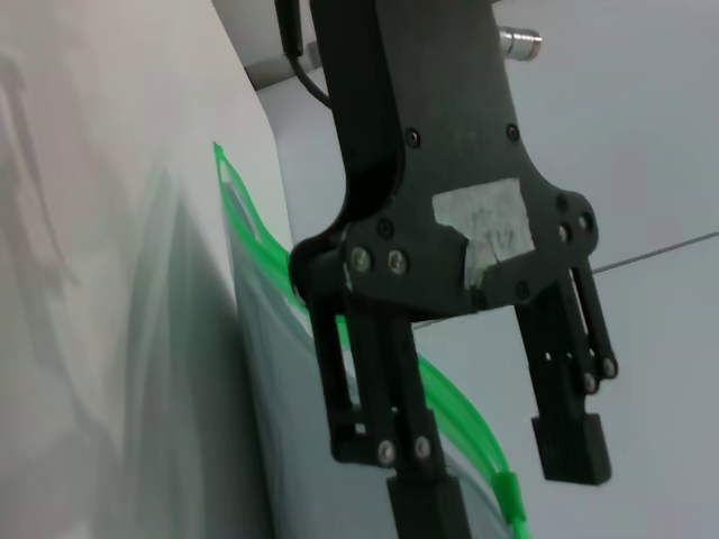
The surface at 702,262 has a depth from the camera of 0.527 meters.
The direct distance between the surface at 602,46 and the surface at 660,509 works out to 0.435 meters.
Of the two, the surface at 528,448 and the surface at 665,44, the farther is the surface at 665,44.
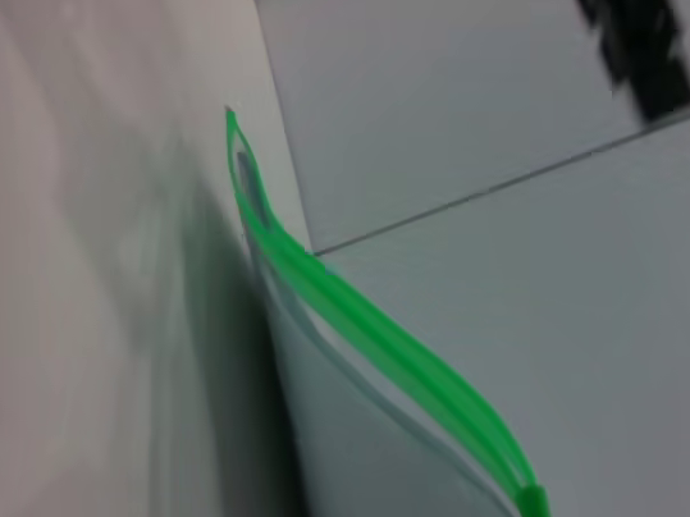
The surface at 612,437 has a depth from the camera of 0.453 meters.
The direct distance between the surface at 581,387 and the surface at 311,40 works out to 0.388 meters.
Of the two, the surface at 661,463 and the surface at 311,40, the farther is the surface at 311,40.
